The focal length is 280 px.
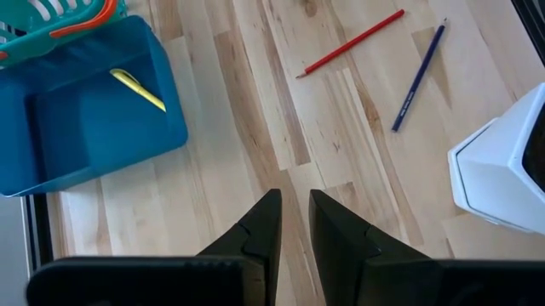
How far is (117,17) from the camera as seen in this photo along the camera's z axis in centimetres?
38.4

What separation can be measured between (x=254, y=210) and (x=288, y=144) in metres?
0.306

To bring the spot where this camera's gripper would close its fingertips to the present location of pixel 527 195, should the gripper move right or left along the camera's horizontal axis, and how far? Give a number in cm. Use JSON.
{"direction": "right", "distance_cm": 20.4}

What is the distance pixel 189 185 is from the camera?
39.9 centimetres

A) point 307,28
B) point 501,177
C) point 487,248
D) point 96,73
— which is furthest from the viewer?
point 96,73

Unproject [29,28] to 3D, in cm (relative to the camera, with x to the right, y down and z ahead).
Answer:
(-42.0, -21.8, 46.9)

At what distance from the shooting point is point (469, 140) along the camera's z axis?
13.44 inches

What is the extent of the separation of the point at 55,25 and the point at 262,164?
12.55 inches

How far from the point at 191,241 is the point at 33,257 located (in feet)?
0.822

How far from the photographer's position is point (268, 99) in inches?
15.77

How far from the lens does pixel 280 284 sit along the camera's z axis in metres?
0.365

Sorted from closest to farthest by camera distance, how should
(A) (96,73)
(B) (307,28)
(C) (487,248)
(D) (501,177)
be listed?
(D) (501,177) → (C) (487,248) → (B) (307,28) → (A) (96,73)

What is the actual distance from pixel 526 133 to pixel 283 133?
0.843ft

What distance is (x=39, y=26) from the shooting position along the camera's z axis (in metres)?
0.471

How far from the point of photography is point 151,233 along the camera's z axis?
0.397 m

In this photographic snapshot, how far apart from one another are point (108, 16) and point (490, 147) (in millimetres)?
474

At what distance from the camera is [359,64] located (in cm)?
39.0

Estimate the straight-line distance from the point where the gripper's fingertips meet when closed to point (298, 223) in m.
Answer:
0.274

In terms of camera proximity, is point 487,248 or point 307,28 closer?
point 487,248

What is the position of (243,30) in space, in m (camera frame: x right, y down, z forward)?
(-0.047, -0.193, 0.422)

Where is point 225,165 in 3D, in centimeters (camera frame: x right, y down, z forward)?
(-7.0, 1.4, 39.6)

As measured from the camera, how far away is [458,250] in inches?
13.45

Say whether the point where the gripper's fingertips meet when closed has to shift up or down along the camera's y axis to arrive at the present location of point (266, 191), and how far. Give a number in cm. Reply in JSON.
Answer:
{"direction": "down", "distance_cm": 3.1}

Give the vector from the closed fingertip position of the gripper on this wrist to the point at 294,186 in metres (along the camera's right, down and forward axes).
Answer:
(0.017, 0.024, 0.271)

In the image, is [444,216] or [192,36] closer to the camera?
[444,216]

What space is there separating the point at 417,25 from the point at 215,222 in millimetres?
397

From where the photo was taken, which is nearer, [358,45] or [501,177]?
[501,177]
